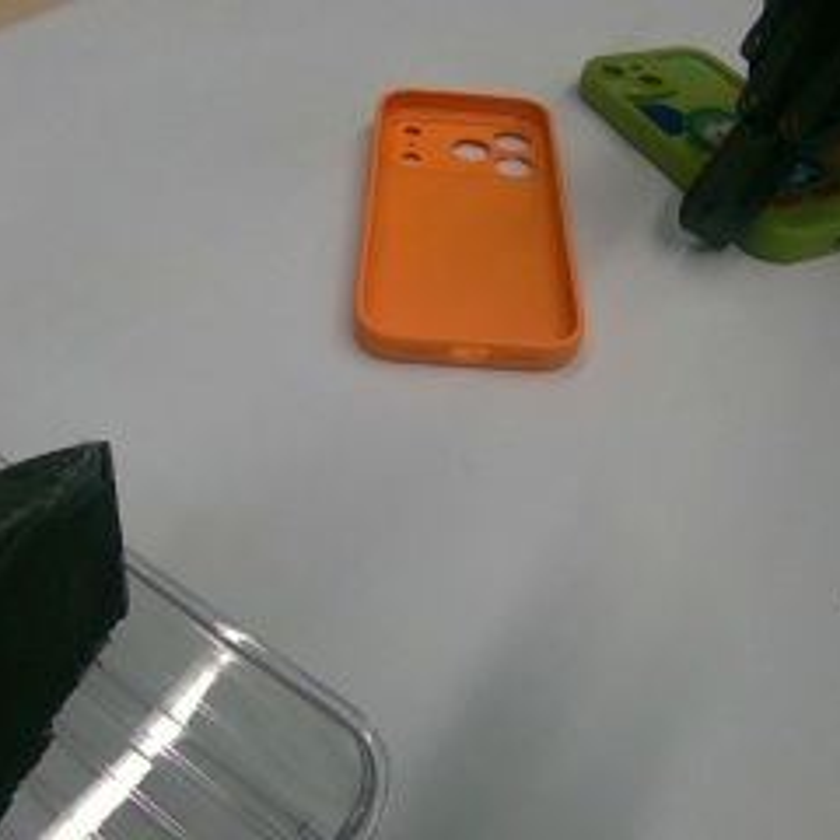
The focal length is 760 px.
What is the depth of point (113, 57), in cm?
35.9
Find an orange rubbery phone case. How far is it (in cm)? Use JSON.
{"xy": [467, 285], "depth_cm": 26.8}
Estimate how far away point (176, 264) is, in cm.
26.7
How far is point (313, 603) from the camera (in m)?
0.189
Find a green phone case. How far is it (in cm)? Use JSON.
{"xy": [663, 92], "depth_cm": 35.2}
